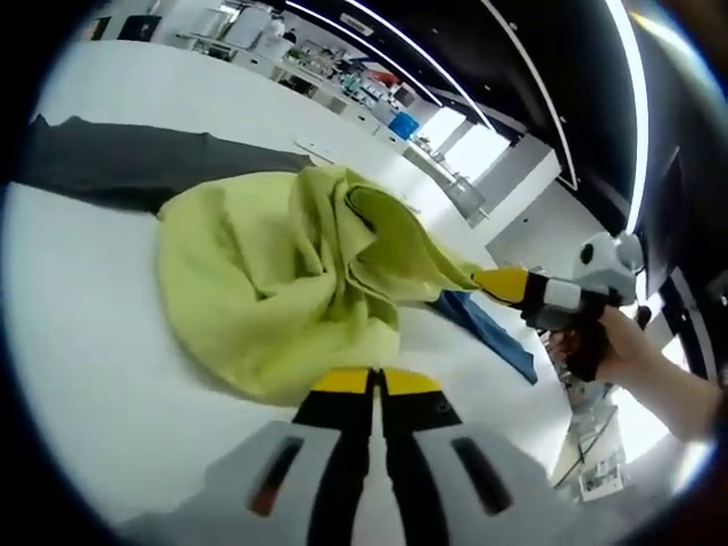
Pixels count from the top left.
Prompt: What's the camera depth reading for the yellow-green garment seen at x=261, y=283?
A) 0.7ft B) 0.2ft C) 0.3ft D) 0.4ft
Response: D

Prompt: What's the camera depth reading for point x=570, y=356?
A) 0.6ft B) 0.4ft C) 0.1ft D) 0.2ft
Response: A

Prompt: What's the camera depth reading for point x=386, y=269?
A) 0.3ft B) 0.6ft C) 0.1ft
Response: B

